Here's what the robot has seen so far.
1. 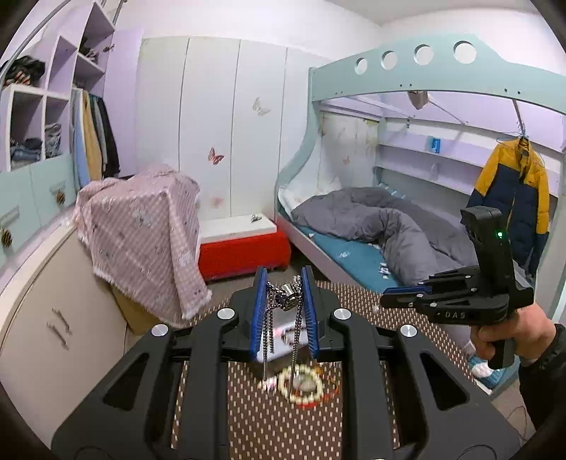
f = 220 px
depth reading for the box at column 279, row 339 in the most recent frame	35 centimeters.
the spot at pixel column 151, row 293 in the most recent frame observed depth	87 centimeters.
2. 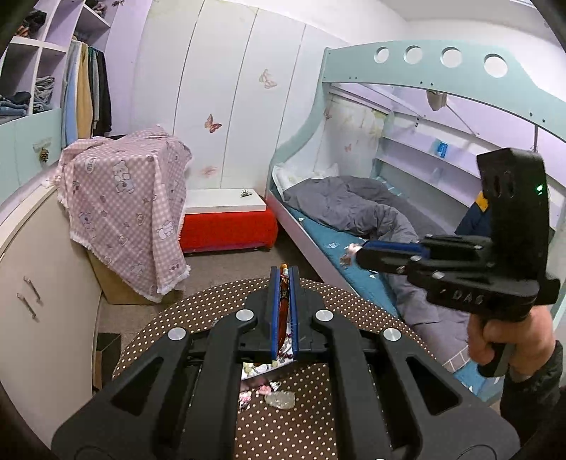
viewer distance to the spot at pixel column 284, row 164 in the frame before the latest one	177 centimeters.
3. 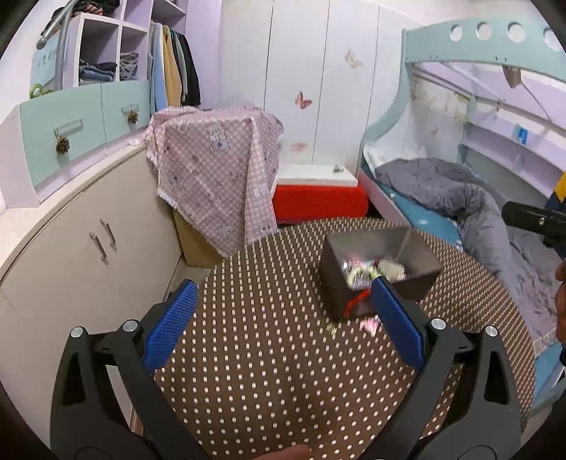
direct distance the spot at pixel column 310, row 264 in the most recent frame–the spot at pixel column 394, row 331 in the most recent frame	24 centimeters.
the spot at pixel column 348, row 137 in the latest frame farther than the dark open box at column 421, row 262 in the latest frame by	129 centimeters.
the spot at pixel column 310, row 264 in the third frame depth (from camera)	31 centimeters.
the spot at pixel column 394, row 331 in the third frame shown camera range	8 centimeters.
